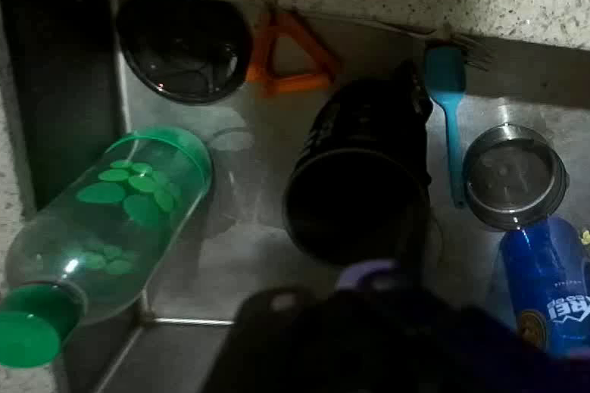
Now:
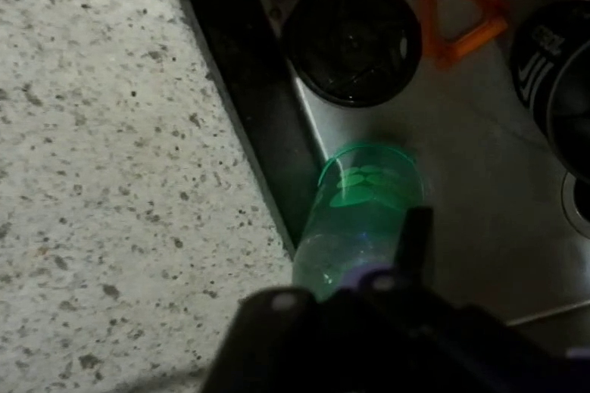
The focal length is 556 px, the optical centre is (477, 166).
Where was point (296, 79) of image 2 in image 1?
[119, 53]
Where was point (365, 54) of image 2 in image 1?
[193, 58]
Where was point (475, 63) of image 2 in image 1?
[295, 100]
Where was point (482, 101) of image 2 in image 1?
[292, 133]
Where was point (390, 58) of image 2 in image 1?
[216, 70]
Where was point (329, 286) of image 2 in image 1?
[29, 272]
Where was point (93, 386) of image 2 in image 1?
out of view
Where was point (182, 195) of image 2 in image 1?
out of view
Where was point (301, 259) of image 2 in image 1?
[21, 236]
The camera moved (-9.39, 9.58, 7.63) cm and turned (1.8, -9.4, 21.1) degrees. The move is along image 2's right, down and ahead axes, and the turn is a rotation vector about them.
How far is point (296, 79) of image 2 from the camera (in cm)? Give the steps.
Same point in image 1: (119, 53)
Lens distortion: small
Corrected for the turn = (119, 53) rotated by (-1.8, 9.4, -21.1) degrees = (224, 188)
Parallax in y = 188 - 79 = 109 px
Pixels from centre = 188 - 166 = 22 px
Depth = (focal length * move down - pixels from centre * move ahead) / parallax = (556 * 9.58 - 22 * 7.63) / 109 = (5326.48 - 167.86) / 109 = 5158.62 / 109 = 47.3 cm
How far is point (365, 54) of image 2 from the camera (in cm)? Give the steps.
Same point in image 1: (193, 58)
Lens distortion: small
Corrected for the turn = (193, 58) rotated by (-1.8, 9.4, -21.1) degrees = (284, 168)
Parallax in y = 168 - 54 = 114 px
Pixels from centre = 168 - 166 = 2 px
Depth = (focal length * move down - pixels from centre * move ahead) / parallax = (556 * 9.58 - 2 * 7.63) / 114 = (5326.48 - 15.26) / 114 = 5311.22 / 114 = 46.6 cm
